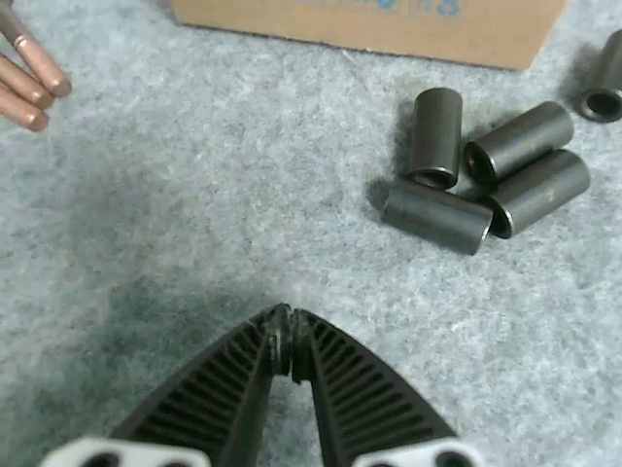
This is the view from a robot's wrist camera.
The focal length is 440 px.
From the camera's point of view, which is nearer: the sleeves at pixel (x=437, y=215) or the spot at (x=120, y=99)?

the sleeves at pixel (x=437, y=215)

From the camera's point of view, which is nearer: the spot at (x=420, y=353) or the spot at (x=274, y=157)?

the spot at (x=420, y=353)

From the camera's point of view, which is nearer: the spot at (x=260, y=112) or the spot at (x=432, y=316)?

the spot at (x=432, y=316)

